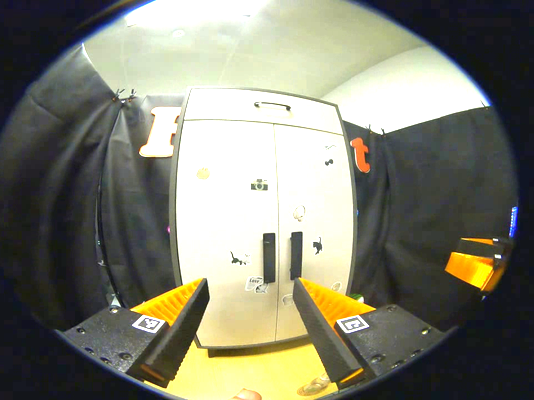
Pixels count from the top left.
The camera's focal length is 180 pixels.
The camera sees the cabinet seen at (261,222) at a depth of 0.41 metres.
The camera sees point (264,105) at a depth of 0.46 metres.
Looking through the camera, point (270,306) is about 0.39 metres away.
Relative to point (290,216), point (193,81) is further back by 1.06 metres.
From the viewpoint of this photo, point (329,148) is 0.48 metres away.
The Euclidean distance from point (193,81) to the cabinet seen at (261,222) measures 2.12 metres.
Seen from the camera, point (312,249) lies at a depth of 0.42 metres.
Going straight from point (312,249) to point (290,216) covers 0.11 metres.
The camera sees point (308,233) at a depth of 0.43 metres.
